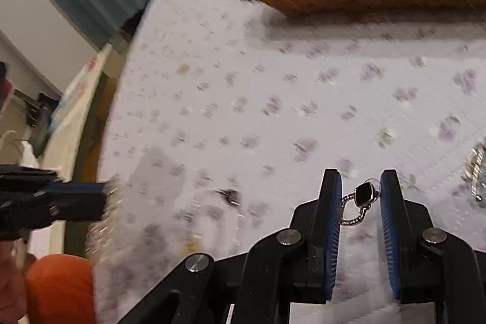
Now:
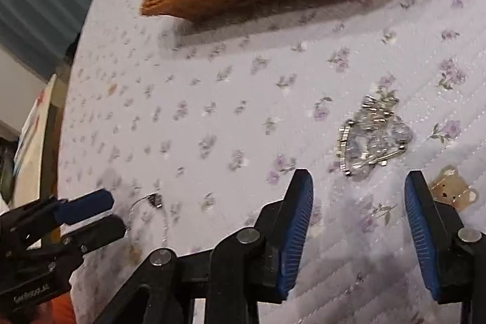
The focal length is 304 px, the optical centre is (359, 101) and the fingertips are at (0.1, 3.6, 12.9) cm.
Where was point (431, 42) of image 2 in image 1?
out of view
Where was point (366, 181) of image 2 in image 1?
out of view
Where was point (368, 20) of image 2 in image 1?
out of view
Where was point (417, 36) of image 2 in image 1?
out of view
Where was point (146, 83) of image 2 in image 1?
[227, 69]
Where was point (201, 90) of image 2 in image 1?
[298, 87]
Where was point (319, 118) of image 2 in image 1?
[444, 138]
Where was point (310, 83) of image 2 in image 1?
[433, 100]
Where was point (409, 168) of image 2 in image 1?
out of view
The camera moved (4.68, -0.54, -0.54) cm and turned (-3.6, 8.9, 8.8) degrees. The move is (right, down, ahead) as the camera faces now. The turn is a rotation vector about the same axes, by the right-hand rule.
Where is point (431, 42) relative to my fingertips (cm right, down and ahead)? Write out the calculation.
Match in image 1: out of view, so can't triangulate
Depth ≈ 17.5 cm
Right of the camera ≈ 4.3 cm
Down from the camera ≈ -3.5 cm
Offset = (right, down, depth) - fingertips = (4.3, -3.5, 17.5) - (0.1, 3.6, 12.9) = (4.2, -7.1, 4.6) cm
If I closed now, would that point be between the fingertips? no
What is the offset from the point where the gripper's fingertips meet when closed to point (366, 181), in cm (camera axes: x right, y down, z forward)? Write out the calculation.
Match in image 1: out of view, so can't triangulate
Depth ≈ 14.5 cm
Right of the camera = (x - centre x) * depth / focal length = (366 - 359) * 14.5 / 304 = 0.3 cm
Down from the camera = (y - centre y) * depth / focal length = (181 - 101) * 14.5 / 304 = 3.8 cm
Offset = (right, down, depth) - fingertips = (0.3, 3.8, 14.5) - (0.1, 3.6, 12.9) = (0.2, 0.2, 1.6) cm
If I closed now, would that point be between the fingertips? maybe
